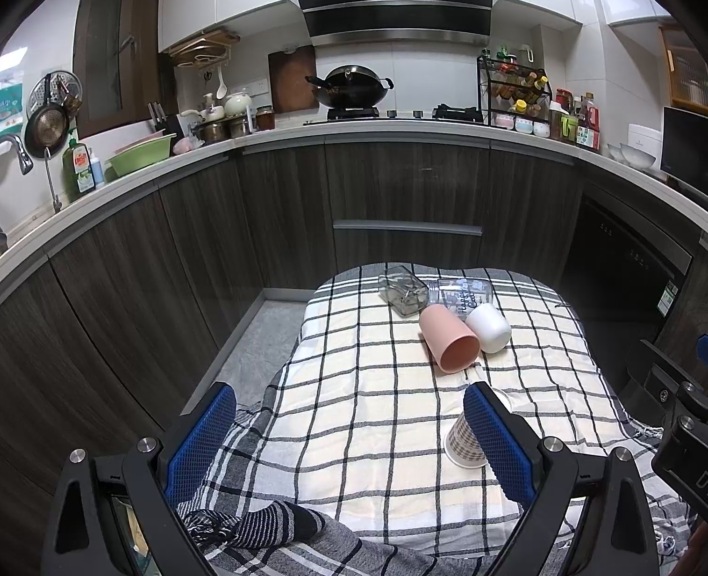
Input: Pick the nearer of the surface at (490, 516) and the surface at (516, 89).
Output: the surface at (490, 516)
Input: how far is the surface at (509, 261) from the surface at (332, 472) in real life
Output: 1.075 m
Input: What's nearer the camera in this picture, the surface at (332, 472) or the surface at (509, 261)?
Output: the surface at (332, 472)
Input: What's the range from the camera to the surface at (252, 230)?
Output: 1.207 m
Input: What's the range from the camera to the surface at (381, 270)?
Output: 0.700 m
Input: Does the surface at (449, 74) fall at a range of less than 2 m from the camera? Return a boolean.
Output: true
